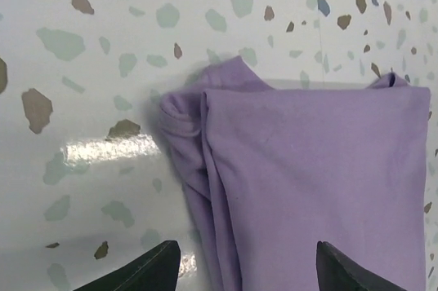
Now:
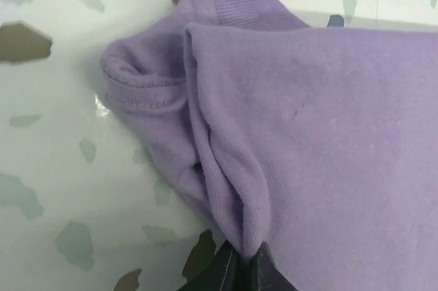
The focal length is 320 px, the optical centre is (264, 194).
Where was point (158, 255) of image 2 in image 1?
[197, 249]
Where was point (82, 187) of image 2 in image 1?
[154, 207]
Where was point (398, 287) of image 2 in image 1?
hidden
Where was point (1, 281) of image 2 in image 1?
[112, 265]
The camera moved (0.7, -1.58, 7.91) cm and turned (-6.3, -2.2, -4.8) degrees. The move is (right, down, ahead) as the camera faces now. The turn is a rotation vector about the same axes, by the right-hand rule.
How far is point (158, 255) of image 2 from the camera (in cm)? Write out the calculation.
Same point in image 1: (197, 249)
Lens distortion: small
Corrected for the turn = (197, 249) rotated by (6.3, 2.2, 4.8) degrees = (208, 208)
Disparity in x = 208 - 158 = 50 px
Pixels from centre = 208 - 264 = -56 px
Depth = (focal length · move right - pixels from centre · move ahead) / disparity = (320 · 0.7 - (-56) · 7.91) / 50 = (224 - (-442.96)) / 50 = 666.96 / 50 = 13.3 cm
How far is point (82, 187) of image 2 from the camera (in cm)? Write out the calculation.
Same point in image 1: (154, 207)
Lens distortion: small
Corrected for the turn = (154, 207) rotated by (6.3, 2.2, 4.8) degrees = (168, 163)
Disparity in x = 168 - 82 = 86 px
Pixels from centre = 168 - 264 = -96 px
Depth = (focal length · move right - pixels from centre · move ahead) / disparity = (320 · 0.7 - (-96) · 7.91) / 86 = (224 - (-759.36)) / 86 = 983.36 / 86 = 11.4 cm
